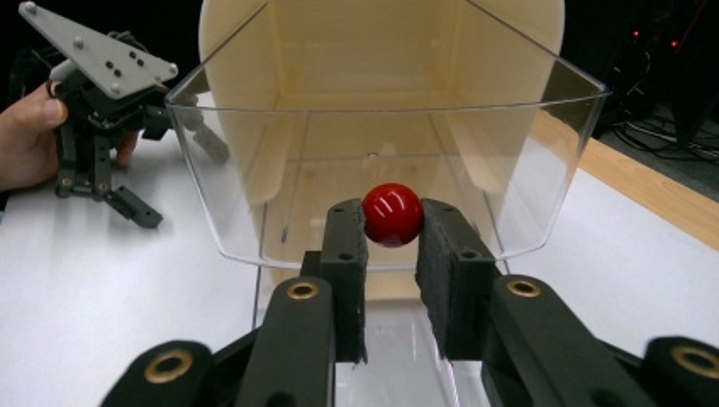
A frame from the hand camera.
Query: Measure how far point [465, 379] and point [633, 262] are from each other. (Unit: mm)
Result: 169
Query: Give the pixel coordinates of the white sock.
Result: not visible
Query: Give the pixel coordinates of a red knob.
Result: [392, 212]
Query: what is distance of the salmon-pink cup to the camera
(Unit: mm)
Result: not visible
